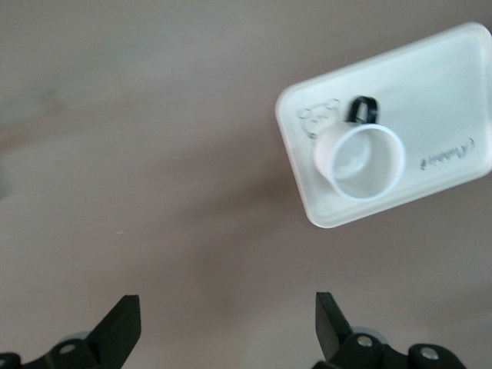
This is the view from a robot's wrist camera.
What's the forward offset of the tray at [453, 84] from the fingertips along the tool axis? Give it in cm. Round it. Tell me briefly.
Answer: 27 cm forward.
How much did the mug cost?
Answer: Can't tell from the photo.
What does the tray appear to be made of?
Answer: It looks like it's made of smooth plastic.
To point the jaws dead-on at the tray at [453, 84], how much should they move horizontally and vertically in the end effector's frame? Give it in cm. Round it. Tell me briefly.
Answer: The offset is 30 cm right and 19 cm up.
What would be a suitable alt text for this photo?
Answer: A white mug with a black handle sits on a pale tray, seen from above with two black gripper fingers at the bottom edge.
